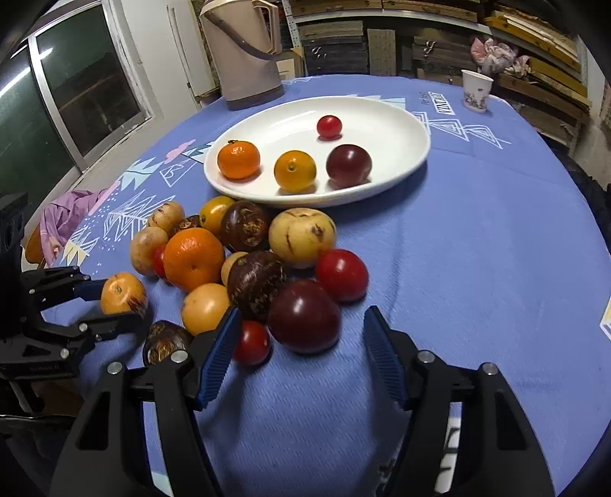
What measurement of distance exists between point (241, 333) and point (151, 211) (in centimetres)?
24.9

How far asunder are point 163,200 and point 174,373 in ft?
0.930

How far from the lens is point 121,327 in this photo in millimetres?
127

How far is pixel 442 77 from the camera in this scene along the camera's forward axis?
2.782 ft

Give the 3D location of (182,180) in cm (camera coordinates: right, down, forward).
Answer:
(-17.5, -10.5, 30.1)

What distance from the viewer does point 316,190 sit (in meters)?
0.206

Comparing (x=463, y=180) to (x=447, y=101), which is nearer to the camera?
(x=463, y=180)

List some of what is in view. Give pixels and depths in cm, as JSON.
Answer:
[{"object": "white oval plate", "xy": [412, 161], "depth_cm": 18.3}, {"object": "dark purple plum", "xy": [304, 315], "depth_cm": 10.9}]

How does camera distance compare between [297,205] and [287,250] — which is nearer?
[287,250]

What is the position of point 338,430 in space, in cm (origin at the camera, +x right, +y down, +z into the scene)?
(1.9, 9.3, 9.5)

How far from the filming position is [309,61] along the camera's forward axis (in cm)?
110.5

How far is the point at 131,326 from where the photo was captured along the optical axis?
5.26 inches

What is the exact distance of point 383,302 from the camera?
0.139 m

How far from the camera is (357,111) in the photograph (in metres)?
0.292

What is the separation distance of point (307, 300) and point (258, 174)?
17.9 cm

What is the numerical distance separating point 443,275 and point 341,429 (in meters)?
0.117

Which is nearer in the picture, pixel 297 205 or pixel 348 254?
pixel 348 254

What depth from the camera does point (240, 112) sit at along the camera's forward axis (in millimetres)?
453
